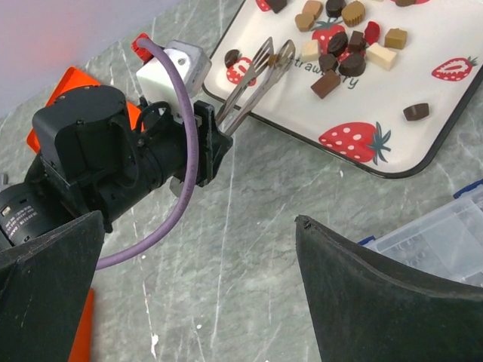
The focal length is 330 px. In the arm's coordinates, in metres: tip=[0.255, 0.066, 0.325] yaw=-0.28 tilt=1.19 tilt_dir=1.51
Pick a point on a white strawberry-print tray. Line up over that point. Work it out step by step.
White strawberry-print tray: pixel (352, 124)
Where the gripper would land: (321, 250)
Gap right in the image ≈ 0.055 m
Gap up in the image ≈ 0.163 m
Image right, in the arm's axes = (cos(yaw), sin(yaw)) = (cos(-0.28), sin(-0.28)) = (0.961, -0.276)
Image up, in the arm's axes = (-sin(yaw), cos(yaw)) = (0.276, 0.961)
Move = gap right × image right + gap up × image up = 0.055 × (0.961, -0.276) + 0.163 × (0.276, 0.961) = (0.098, 0.141) m
Goal = tip + move = (0.255, 0.066) + (0.098, 0.141) = (0.353, 0.207) m
Length of the move = √(0.098² + 0.141²) = 0.172 m
Already lined up (within 0.02 m)? 0.172 ≥ 0.02, so no
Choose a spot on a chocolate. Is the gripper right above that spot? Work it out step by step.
Chocolate: pixel (352, 65)
Where the gripper would land: (321, 250)
Gap right in the image ≈ 0.065 m
Gap up in the image ≈ 0.238 m
Image right, in the arm's axes = (cos(yaw), sin(yaw)) = (cos(-0.28), sin(-0.28)) = (0.961, -0.276)
Image up, in the arm's axes = (-sin(yaw), cos(yaw)) = (0.276, 0.961)
Move = gap right × image right + gap up × image up = 0.065 × (0.961, -0.276) + 0.238 × (0.276, 0.961) = (0.128, 0.211) m
Goal = tip + move = (0.255, 0.066) + (0.128, 0.211) = (0.383, 0.277) m
Length of the move = √(0.128² + 0.211²) = 0.247 m
Lined up (within 0.02 m)? 0.247 ≥ 0.02, so no
